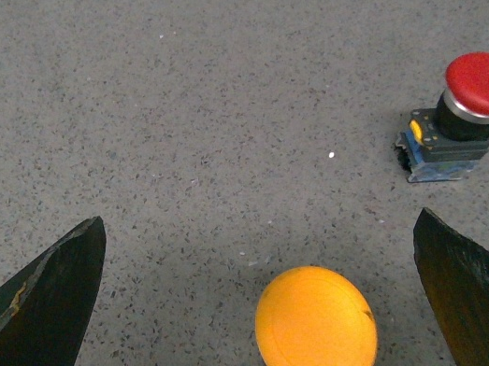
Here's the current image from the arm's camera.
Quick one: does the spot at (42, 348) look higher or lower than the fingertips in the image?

Lower

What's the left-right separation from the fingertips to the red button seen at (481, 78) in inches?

Right: 4.5 in

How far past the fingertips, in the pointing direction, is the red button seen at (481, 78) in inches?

3.4 in

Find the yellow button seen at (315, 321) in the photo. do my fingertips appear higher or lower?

Higher

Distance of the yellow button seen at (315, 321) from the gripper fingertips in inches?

1.7 in

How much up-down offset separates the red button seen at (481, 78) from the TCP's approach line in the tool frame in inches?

Up: 0.3 in

